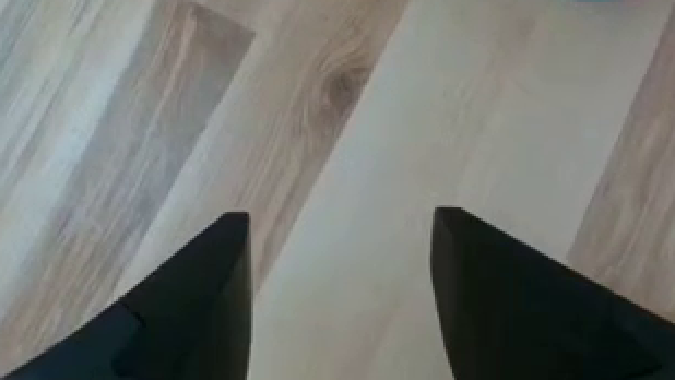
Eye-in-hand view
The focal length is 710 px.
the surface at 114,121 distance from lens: 9.7 in
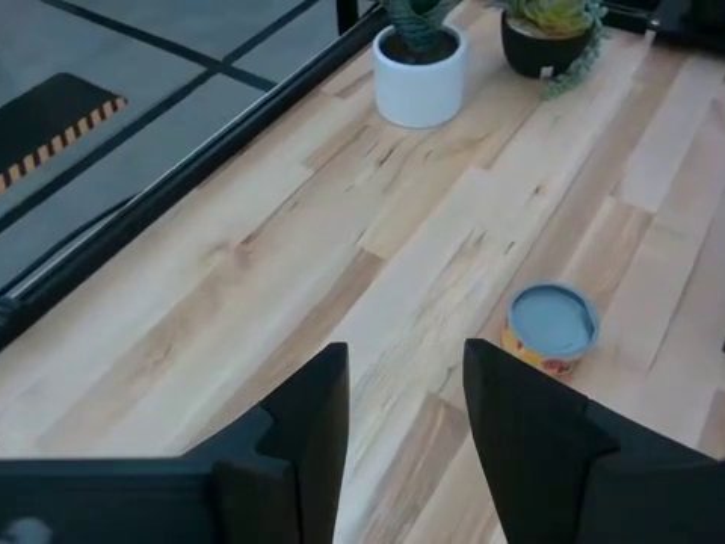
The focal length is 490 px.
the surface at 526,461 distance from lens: 2.9 in
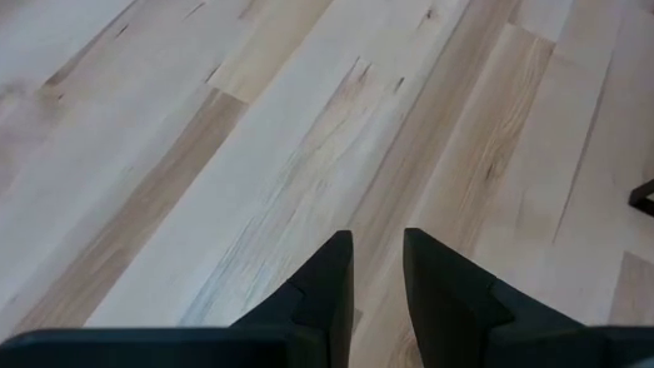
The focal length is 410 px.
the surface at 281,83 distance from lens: 11.5 in
